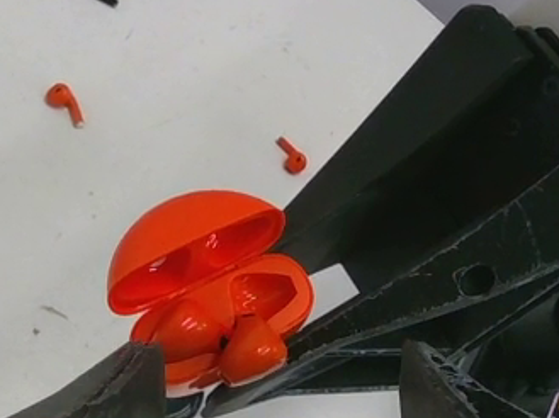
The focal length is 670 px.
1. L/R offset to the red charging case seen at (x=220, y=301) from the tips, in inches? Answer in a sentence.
Taken left-right from the claw, the red charging case seen at (x=220, y=301) is located 0.6 in to the left.
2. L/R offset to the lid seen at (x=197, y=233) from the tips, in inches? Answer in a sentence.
Taken left-right from the claw, the lid seen at (x=197, y=233) is located 0.7 in to the left.
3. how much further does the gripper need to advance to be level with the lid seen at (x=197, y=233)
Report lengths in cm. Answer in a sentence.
Measured along the approach axis, the fingertips are short of the lid seen at (x=197, y=233) by 2.2 cm.
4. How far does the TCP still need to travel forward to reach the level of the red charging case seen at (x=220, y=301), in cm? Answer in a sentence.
The red charging case seen at (x=220, y=301) lies ahead of the gripper tips, along the gripper axis, by 1.7 cm.
